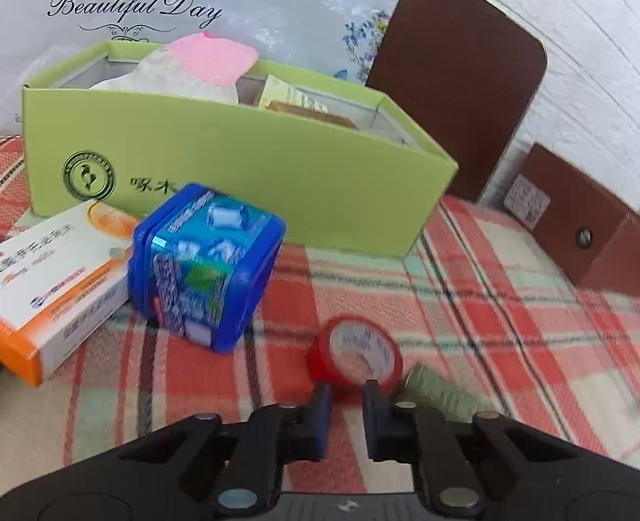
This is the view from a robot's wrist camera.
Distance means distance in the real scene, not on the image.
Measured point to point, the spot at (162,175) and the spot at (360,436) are 17.7 cm apart.
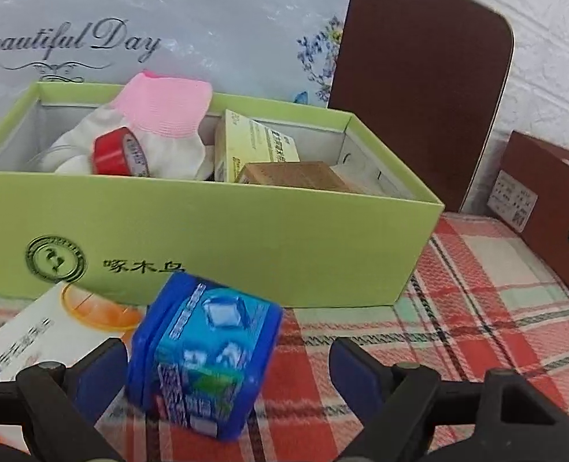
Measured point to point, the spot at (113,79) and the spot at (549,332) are 43.3 cm apart.
